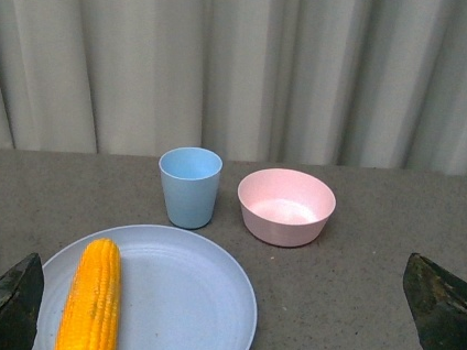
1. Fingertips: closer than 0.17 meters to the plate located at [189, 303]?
no
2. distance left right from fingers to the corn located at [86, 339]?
That's 3.3 inches left.
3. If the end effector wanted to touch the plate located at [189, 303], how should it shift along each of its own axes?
You'd move 0.1 inches right, 10.9 inches down and 9.5 inches forward.
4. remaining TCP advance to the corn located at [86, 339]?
6.4 inches forward.
